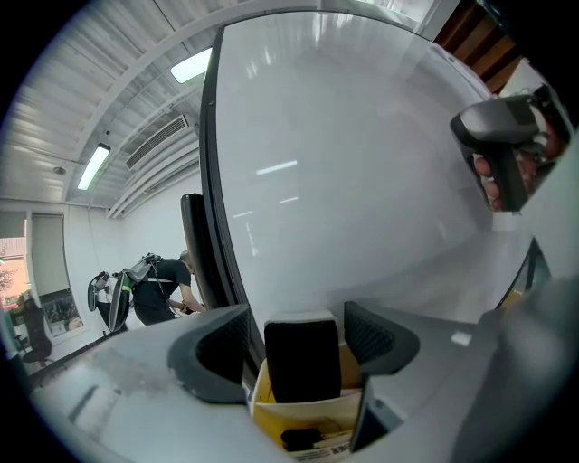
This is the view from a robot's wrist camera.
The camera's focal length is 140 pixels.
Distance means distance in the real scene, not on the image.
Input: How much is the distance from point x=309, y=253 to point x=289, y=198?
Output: 5.1 centimeters
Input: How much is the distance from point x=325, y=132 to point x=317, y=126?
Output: 1.1 centimeters
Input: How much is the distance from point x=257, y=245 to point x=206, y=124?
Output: 14.7 centimeters
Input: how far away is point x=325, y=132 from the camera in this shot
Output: 11.4 centimeters
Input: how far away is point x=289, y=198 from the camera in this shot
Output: 11.6 centimeters
